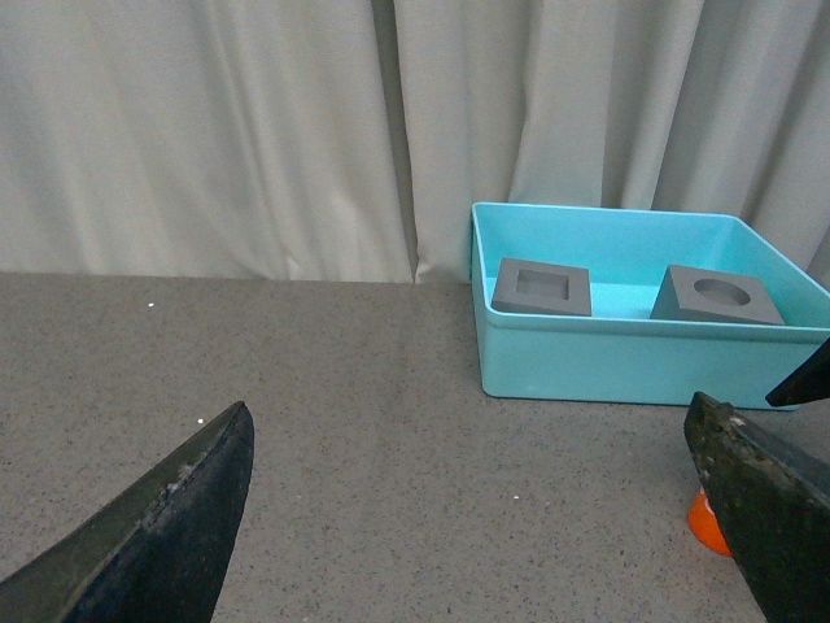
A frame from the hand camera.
Prompt: How far must I push the gripper forward so the fingertips line up with the box near x=617, y=356?
Options: 1190mm | 145mm | 292mm | 589mm
Response: 292mm

Prompt: So is the box near x=617, y=356 left of the fingers, or right of them?
Options: right | left
Response: right

